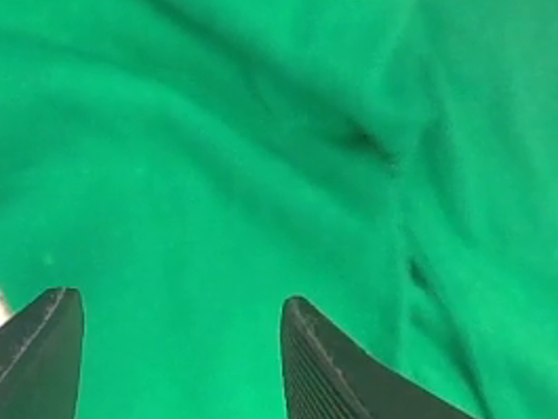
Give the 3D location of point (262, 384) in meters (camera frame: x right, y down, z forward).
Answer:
(-0.006, 0.054, 0.255)

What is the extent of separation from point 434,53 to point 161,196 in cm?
9.3

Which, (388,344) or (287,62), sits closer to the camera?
(287,62)

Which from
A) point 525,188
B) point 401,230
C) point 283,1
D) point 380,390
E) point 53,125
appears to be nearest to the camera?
point 380,390

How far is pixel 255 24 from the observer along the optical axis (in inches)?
8.68

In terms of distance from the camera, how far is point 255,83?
0.225 m

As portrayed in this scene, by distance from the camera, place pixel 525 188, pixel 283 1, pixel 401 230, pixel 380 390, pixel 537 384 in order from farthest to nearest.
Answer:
pixel 537 384
pixel 525 188
pixel 401 230
pixel 283 1
pixel 380 390

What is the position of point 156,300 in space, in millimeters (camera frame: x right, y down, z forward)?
(-34, 25, 229)

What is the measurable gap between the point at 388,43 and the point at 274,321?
3.44 inches

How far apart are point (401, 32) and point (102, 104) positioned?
3.55 inches

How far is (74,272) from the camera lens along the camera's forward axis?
0.215m

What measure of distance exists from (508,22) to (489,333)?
0.106 meters

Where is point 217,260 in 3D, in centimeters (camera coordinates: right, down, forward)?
(-1.8, 1.4, 23.5)

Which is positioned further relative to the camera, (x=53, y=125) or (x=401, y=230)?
(x=401, y=230)

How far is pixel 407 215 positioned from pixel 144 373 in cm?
9.5

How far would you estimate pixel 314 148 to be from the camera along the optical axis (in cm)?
24.0

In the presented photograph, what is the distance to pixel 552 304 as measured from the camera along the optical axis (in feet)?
1.006

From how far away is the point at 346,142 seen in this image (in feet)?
0.802

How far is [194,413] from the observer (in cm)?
24.5

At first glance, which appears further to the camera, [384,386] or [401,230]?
[401,230]

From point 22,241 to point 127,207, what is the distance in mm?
29

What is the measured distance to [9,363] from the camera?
103mm

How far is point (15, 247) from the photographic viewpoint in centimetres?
20.5
